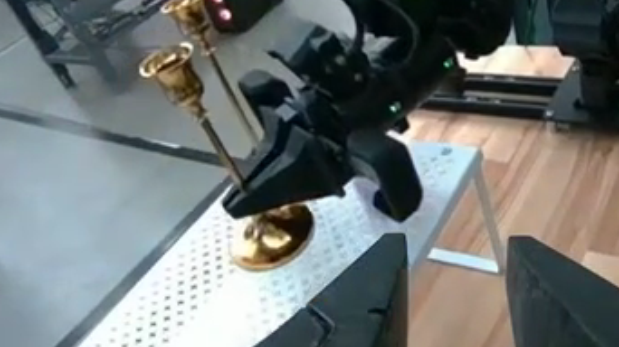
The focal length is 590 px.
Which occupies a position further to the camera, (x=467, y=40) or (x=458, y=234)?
(x=458, y=234)

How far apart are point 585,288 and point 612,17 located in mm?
625

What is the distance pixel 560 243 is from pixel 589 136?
0.593 ft

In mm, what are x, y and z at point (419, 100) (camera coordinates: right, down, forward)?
(84, -56, 442)

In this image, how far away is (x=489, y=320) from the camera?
54.6cm

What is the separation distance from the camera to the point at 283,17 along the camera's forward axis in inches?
155.06

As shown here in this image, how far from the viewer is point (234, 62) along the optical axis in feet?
11.95

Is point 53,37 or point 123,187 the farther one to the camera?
point 53,37

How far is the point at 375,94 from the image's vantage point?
1.378ft

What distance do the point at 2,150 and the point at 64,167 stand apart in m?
0.66

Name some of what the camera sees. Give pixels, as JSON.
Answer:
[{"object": "slim stem", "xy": [219, 143]}]

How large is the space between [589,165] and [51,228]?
2.64 m

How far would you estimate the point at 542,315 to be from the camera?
0.264 ft

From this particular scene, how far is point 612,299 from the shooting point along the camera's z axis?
73 millimetres

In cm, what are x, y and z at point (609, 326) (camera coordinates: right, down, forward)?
(3.6, 1.8, 6.5)

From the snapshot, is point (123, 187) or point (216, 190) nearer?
point (216, 190)

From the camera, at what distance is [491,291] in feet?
1.87

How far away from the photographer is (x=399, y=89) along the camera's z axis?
1.406 feet
